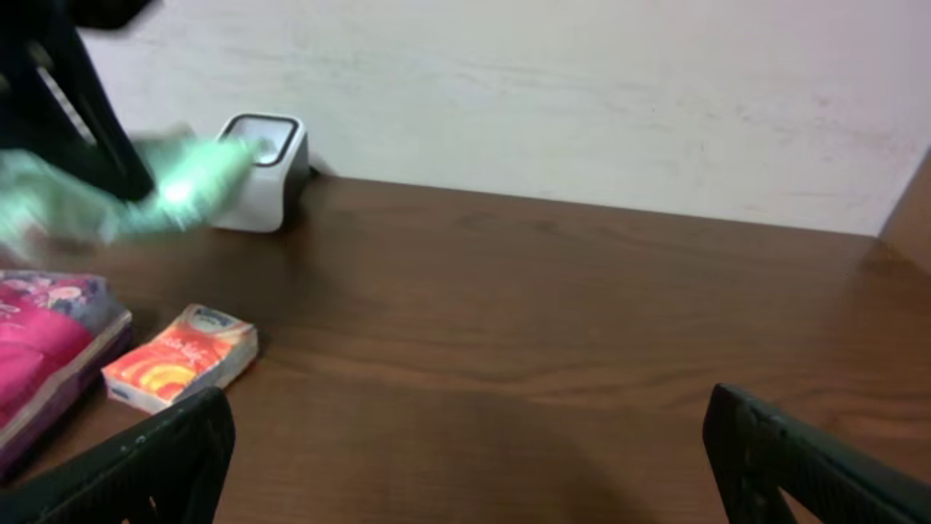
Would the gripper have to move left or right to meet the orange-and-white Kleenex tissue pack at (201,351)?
left
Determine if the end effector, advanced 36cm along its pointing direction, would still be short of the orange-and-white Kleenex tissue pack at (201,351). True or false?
false
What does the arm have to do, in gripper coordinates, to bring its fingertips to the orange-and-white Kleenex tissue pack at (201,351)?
left 16.0cm; down 9.9cm; forward 16.5cm
